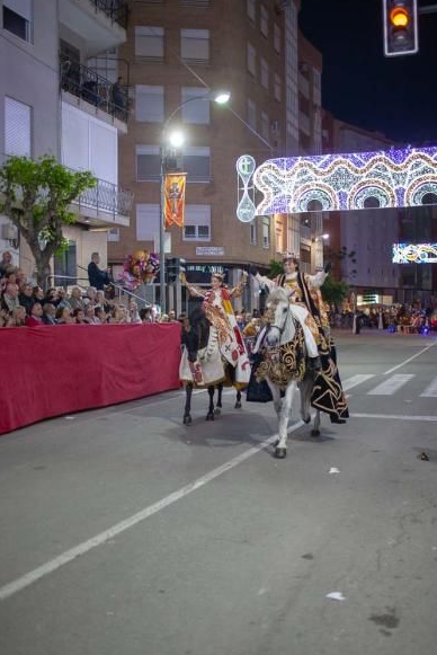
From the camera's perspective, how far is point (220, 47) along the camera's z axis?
46.2 meters

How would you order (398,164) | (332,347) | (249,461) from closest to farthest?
(249,461) < (332,347) < (398,164)

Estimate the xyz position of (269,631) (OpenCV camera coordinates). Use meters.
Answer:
(0.28, 1.66, 3.85)

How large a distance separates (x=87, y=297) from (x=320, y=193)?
11.8 metres

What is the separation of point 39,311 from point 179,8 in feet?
125

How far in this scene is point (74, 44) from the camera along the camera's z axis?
90.9ft

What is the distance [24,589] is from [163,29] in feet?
153

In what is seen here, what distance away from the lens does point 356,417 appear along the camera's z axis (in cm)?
1169

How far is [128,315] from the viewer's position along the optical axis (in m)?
20.2

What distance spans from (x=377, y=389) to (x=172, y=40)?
36.5 m

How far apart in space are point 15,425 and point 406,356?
2094cm

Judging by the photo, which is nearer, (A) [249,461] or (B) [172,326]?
(A) [249,461]

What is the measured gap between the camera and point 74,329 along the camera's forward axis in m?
12.5

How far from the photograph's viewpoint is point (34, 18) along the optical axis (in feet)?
75.8

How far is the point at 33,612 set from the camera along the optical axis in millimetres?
4120

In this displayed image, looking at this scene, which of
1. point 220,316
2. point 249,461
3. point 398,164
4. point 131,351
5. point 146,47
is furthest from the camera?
point 146,47

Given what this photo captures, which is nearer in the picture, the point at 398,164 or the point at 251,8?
the point at 398,164

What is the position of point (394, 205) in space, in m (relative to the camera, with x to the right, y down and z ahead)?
(6.70, -4.62, 26.87)

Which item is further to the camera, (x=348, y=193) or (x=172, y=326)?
(x=348, y=193)

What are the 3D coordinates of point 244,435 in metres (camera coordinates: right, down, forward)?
(0.37, 1.53, 9.97)

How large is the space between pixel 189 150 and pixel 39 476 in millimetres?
41160

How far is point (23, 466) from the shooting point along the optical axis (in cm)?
820

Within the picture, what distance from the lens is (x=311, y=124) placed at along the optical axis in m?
66.8
